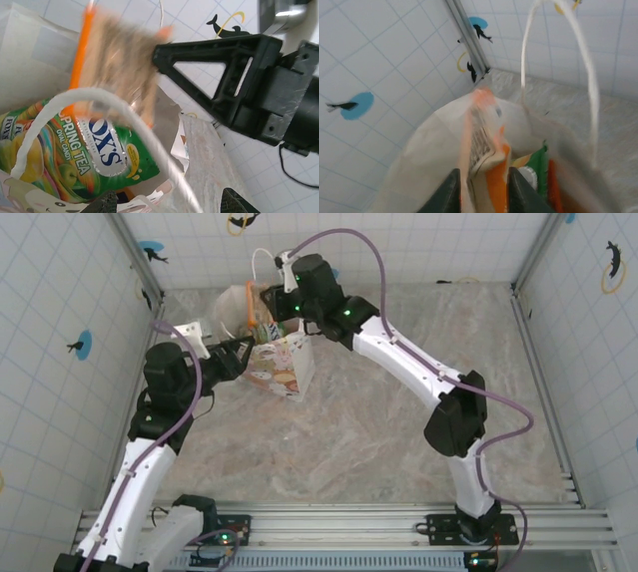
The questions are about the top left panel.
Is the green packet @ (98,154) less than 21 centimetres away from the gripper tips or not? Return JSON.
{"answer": true}
